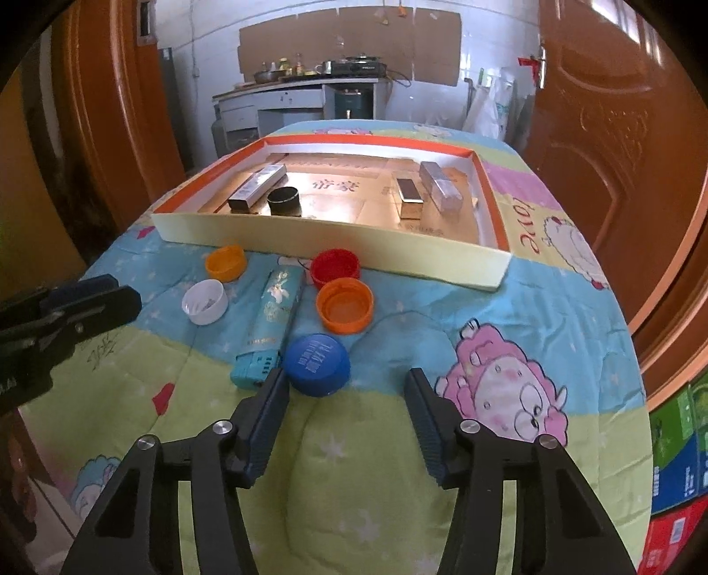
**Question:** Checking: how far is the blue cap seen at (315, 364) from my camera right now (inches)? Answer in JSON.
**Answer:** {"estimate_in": 4.6}

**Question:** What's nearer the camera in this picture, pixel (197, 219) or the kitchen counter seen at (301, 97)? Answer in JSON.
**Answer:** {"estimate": "pixel (197, 219)"}

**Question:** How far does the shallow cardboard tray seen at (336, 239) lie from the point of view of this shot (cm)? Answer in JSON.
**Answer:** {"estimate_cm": 16.8}

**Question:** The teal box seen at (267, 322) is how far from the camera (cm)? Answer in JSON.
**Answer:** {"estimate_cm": 13.9}

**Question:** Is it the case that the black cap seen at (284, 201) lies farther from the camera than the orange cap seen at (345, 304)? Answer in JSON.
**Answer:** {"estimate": true}

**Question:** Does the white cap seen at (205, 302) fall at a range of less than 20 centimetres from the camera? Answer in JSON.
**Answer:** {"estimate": true}

